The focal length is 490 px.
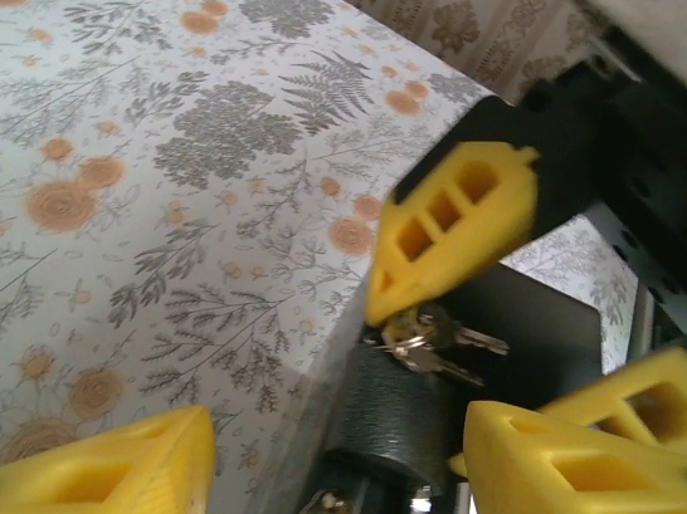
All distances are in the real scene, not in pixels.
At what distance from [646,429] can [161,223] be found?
0.332 metres

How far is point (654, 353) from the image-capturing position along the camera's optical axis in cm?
10.3

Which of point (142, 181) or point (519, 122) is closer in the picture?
point (519, 122)

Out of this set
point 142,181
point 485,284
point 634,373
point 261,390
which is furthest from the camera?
point 142,181

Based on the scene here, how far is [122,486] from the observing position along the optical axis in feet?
0.208

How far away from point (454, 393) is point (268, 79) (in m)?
0.438

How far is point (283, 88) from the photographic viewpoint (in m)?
0.500

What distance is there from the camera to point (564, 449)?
0.237 feet

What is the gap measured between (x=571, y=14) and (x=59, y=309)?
625 millimetres

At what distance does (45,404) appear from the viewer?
10.62 inches

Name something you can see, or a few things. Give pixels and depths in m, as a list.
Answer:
- padlock (395, 410): 0.122 m
- keys (427, 339): 0.140 m

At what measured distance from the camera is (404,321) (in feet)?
0.461

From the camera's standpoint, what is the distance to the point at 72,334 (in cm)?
29.5

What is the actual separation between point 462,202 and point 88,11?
1.656 feet

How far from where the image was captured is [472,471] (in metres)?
0.091

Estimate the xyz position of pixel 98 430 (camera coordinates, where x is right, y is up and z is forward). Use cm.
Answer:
(-13.7, -9.7, 27.1)

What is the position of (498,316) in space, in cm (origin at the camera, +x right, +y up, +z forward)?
(5.4, -2.1, 17.3)

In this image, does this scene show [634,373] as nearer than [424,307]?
Yes
